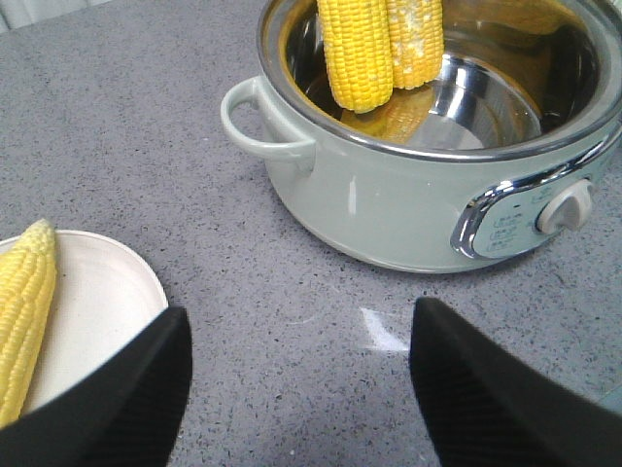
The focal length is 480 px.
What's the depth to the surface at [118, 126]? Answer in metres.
0.469 m

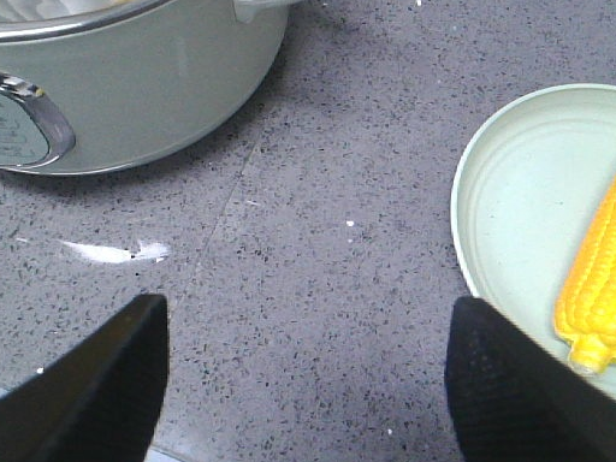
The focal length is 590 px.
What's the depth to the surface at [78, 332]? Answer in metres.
0.321 m

